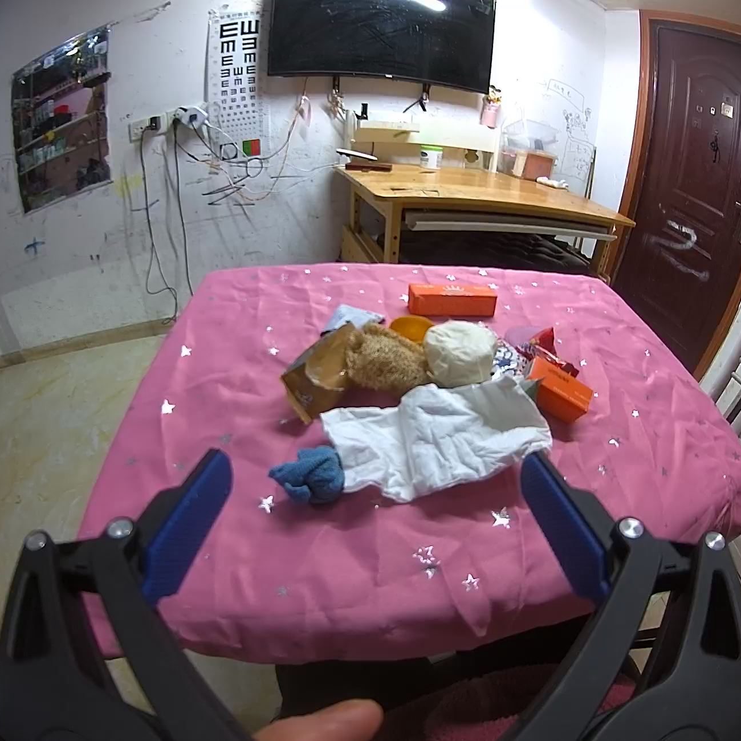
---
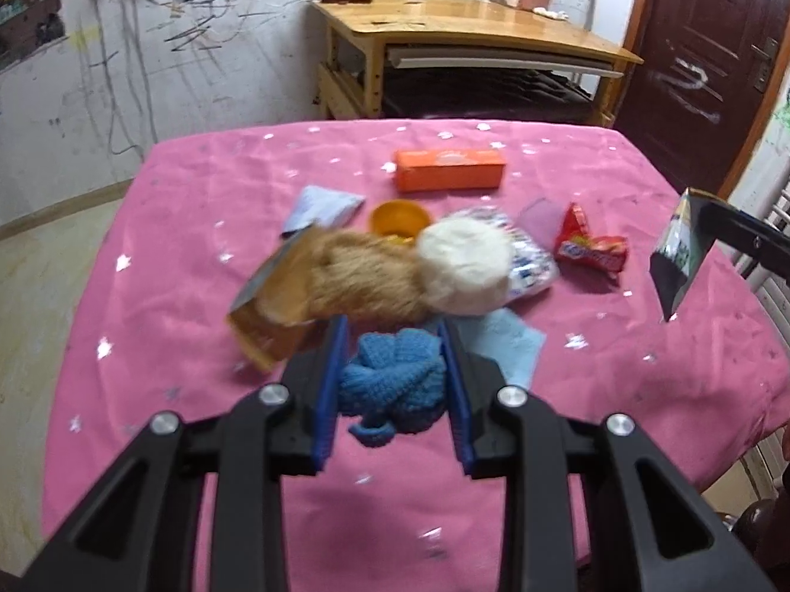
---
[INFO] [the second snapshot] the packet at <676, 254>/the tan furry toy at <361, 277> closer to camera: the packet
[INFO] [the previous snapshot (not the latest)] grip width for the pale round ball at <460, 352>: 5.0 centimeters
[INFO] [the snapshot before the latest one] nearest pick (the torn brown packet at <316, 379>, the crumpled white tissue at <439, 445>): the crumpled white tissue
